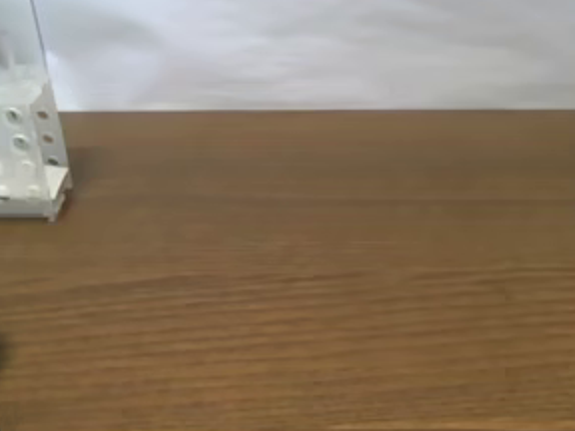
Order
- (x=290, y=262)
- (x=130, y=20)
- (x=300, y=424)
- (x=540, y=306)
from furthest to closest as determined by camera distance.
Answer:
(x=130, y=20)
(x=290, y=262)
(x=540, y=306)
(x=300, y=424)

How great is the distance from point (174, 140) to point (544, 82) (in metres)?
0.358

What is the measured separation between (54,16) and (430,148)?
1.149ft

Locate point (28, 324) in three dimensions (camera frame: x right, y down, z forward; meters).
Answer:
(-0.147, 0.062, 0.375)

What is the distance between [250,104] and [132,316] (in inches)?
12.05

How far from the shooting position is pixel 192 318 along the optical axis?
37.8 centimetres

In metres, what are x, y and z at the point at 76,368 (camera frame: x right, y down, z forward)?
(-0.110, 0.080, 0.345)

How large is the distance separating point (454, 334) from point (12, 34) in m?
0.467

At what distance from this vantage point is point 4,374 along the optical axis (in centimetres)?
34.2

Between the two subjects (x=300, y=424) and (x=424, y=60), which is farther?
(x=424, y=60)

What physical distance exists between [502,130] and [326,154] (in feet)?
0.563

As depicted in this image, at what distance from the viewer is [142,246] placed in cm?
44.2

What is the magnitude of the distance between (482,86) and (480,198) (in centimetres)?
18.2

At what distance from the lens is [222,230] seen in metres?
0.458

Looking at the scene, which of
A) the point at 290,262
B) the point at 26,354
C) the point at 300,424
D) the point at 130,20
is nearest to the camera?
the point at 300,424

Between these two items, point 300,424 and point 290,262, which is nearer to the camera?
point 300,424

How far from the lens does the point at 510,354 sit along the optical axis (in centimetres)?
35.3

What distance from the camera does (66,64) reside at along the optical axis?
1.990 feet

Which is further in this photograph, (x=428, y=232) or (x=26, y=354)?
(x=428, y=232)

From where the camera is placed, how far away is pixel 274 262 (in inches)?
16.76

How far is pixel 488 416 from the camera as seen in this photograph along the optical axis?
1.038 feet

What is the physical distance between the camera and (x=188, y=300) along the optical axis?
392 mm

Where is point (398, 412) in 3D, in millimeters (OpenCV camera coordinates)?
(55, 97, 318)
